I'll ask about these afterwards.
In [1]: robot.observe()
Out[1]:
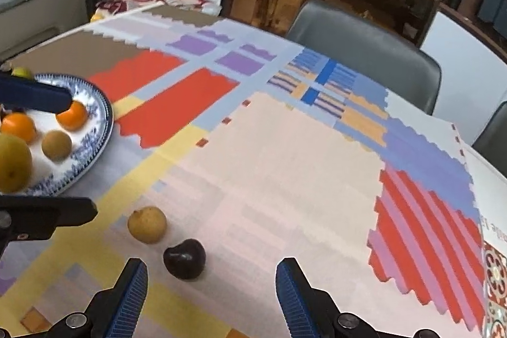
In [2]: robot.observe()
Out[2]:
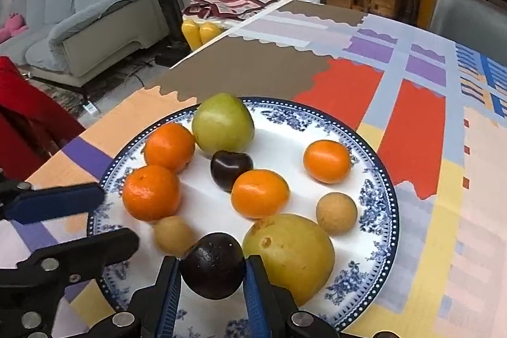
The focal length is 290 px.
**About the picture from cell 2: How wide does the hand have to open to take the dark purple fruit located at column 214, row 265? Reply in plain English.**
About 0.027 metres across.

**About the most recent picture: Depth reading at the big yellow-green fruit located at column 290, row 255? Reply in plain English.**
I'd say 0.127 metres.

